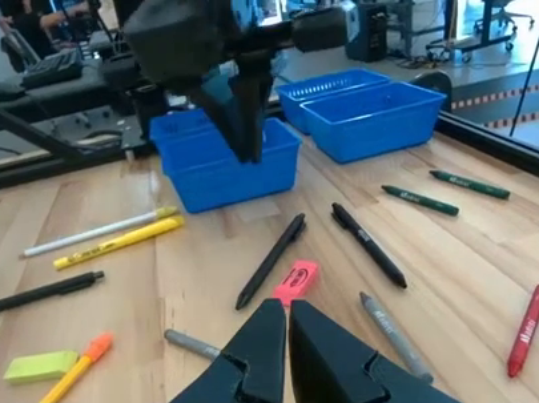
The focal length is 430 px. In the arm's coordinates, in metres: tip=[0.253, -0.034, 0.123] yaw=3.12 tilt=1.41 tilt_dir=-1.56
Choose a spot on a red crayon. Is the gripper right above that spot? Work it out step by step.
Red crayon: pixel (525, 337)
Going straight down, the gripper lands: below the picture
Error right in the picture ≈ 0.137 m
Error up in the picture ≈ 0.111 m
Picture right, in the arm's axes = (cos(yaw), sin(yaw)) = (cos(3.12), sin(3.12)) = (-1.000, 0.022)
Picture up, in the arm's axes = (-sin(yaw), cos(yaw)) = (-0.022, -1.000)
Move = error right · picture right + error up · picture up = 0.137 · (-1.000, 0.022) + 0.111 · (-0.022, -1.000) = (-0.139, -0.108) m
New position = tip + move = (0.253, -0.034) + (-0.139, -0.108) = (0.114, -0.142) m
Distance to move = √((-0.139)² + (-0.108)²) = 0.176 m
Lined up (within 0.02 m)? 0.176 ≥ 0.02, so no
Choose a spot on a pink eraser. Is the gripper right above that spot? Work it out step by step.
Pink eraser: pixel (300, 281)
Going straight down, the gripper lands: below the picture
Error right in the picture ≈ 0.009 m
Error up in the picture ≈ 0.196 m
Picture right, in the arm's axes = (cos(yaw), sin(yaw)) = (cos(3.12), sin(3.12)) = (-1.000, 0.022)
Picture up, in the arm's axes = (-sin(yaw), cos(yaw)) = (-0.022, -1.000)
Move = error right · picture right + error up · picture up = 0.009 · (-1.000, 0.022) + 0.196 · (-0.022, -1.000) = (-0.013, -0.196) m
New position = tip + move = (0.253, -0.034) + (-0.013, -0.196) = (0.240, -0.230) m
Distance to move = √((-0.013)² + (-0.196)²) = 0.196 m
Lined up (within 0.02 m)? 0.196 ≥ 0.02, so no
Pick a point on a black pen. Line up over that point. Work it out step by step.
Black pen: pixel (81, 281)
Going straight down, the gripper lands: below the picture
Error right in the picture ≈ -0.187 m
Error up in the picture ≈ 0.239 m
Picture right, in the arm's axes = (cos(yaw), sin(yaw)) = (cos(3.12), sin(3.12)) = (-1.000, 0.022)
Picture up, in the arm's axes = (-sin(yaw), cos(yaw)) = (-0.022, -1.000)
Move = error right · picture right + error up · picture up = -0.187 · (-1.000, 0.022) + 0.239 · (-0.022, -1.000) = (0.182, -0.243) m
New position = tip + move = (0.253, -0.034) + (0.182, -0.243) = (0.435, -0.277) m
Distance to move = √(0.182² + (-0.243)²) = 0.304 m
Lined up already (within 0.02 m)? 0.304 ≥ 0.02, so no
